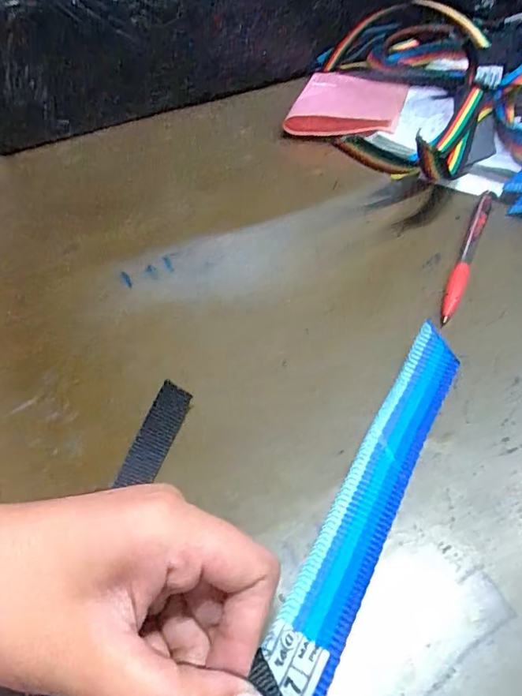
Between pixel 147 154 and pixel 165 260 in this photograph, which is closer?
pixel 165 260

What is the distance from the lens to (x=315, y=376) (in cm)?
29.3

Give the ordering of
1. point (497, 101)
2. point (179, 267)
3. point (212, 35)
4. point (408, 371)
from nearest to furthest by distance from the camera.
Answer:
point (408, 371) → point (179, 267) → point (497, 101) → point (212, 35)

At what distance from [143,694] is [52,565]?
0.04 meters

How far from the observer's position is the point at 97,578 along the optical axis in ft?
0.48

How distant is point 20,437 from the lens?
9.93 inches

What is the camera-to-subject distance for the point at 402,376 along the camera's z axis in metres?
0.25

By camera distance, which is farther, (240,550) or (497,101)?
(497,101)

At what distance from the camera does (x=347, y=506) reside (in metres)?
0.21

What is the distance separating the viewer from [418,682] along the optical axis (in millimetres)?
172

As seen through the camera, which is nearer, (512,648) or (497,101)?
(512,648)

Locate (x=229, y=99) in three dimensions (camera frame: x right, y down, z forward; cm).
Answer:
(-3.2, -25.1, 49.8)

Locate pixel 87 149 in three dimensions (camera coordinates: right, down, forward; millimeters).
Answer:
(-170, -195, 483)

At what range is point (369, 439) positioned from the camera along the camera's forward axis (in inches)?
9.07

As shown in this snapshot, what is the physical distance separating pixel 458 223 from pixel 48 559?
12.45 inches

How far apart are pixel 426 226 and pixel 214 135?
285 millimetres

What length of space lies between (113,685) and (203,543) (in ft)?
0.14

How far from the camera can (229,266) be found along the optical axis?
1.059 ft

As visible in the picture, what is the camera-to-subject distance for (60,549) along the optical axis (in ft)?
0.49

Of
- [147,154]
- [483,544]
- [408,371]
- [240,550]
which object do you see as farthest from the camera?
[147,154]

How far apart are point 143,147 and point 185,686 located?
0.49 metres

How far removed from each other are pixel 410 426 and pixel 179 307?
154 millimetres

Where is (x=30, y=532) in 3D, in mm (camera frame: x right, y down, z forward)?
(-72, 58, 154)
